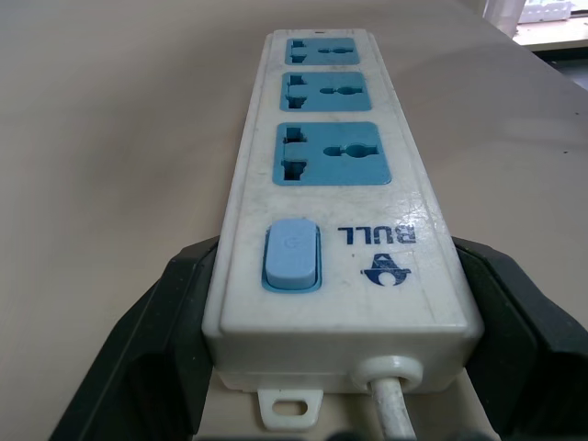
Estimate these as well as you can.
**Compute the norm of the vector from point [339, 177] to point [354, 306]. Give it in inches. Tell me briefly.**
Straight-line distance, point [339, 177] to point [354, 306]: 1.6 in.

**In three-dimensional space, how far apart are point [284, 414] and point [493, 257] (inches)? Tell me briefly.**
The straight-line distance between point [284, 414] and point [493, 257] is 2.4 in.

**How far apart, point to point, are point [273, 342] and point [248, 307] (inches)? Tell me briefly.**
Between point [273, 342] and point [248, 307], the distance is 0.3 in.

